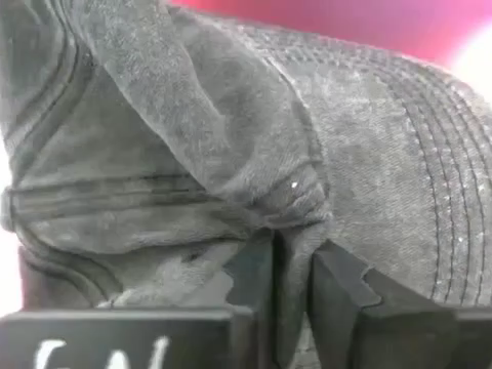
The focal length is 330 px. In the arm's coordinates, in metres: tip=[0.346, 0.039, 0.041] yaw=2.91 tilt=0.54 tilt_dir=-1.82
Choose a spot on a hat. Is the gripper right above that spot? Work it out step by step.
Hat: at (388, 154)
Where the gripper would land: (287, 245)
Error right in the picture ≈ 0.030 m
Error up in the picture ≈ 0.028 m
Picture right, in the arm's axes = (cos(yaw), sin(yaw)) = (cos(2.91), sin(2.91)) = (-0.973, 0.230)
Picture up, in the arm's axes = (-sin(yaw), cos(yaw)) = (-0.230, -0.973)
Move = error right × picture right + error up × picture up = 0.030 × (-0.973, 0.230) + 0.028 × (-0.230, -0.973) = (-0.036, -0.020) m
Target = tip + move = (0.346, 0.039) + (-0.036, -0.020) = (0.310, 0.019) m
Distance to move = √((-0.036)² + (-0.020)²) = 0.041 m
Lined up (within 0.02 m)? 0.041 ≥ 0.02, so no
